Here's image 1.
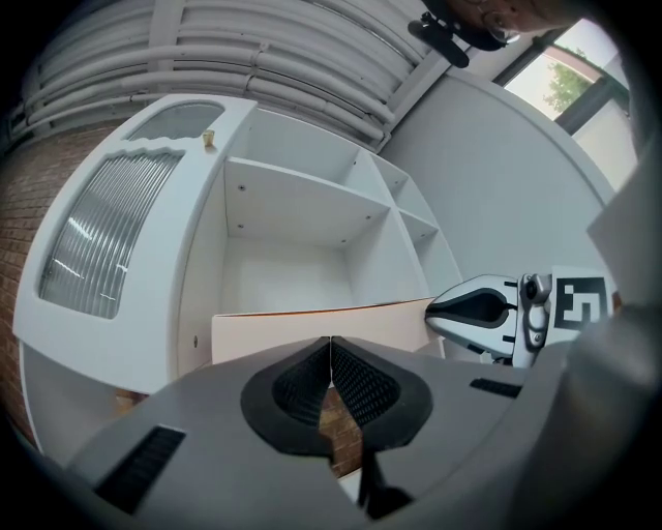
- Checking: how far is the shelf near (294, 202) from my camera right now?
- approx. 12.9 inches
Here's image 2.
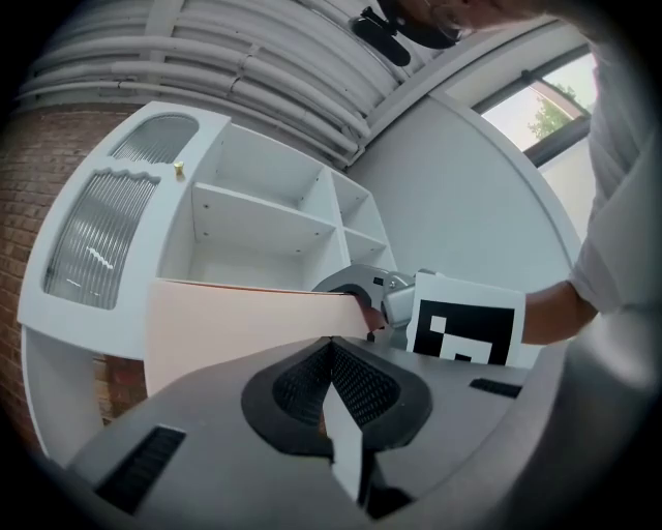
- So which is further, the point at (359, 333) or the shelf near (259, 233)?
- the shelf near (259, 233)
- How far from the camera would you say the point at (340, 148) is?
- approx. 44.2 inches
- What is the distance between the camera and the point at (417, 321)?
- approx. 3.4 inches
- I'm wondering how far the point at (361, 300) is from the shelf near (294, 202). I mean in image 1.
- approx. 13.3 inches
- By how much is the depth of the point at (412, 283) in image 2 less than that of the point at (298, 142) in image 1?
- 13.6 inches
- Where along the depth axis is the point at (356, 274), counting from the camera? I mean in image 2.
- approx. 6.3 inches
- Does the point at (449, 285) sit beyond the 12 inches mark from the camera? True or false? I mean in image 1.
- true
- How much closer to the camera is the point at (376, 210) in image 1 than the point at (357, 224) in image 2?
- 15.9 inches
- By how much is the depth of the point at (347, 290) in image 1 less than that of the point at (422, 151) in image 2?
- 14.4 inches
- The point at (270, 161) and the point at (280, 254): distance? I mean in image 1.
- approx. 14.3 inches
